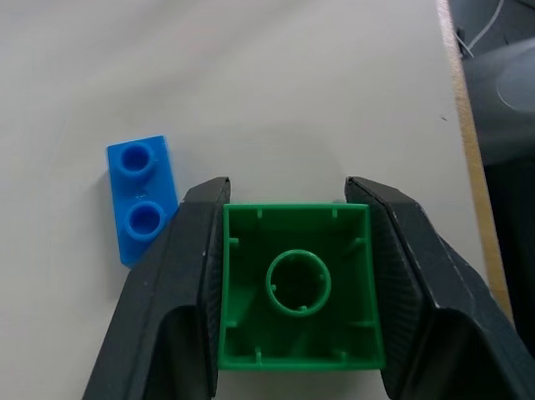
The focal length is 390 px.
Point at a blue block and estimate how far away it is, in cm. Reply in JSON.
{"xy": [139, 170], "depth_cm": 10.3}
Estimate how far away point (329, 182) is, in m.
0.111
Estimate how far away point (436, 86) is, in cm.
12.7
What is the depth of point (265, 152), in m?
0.116
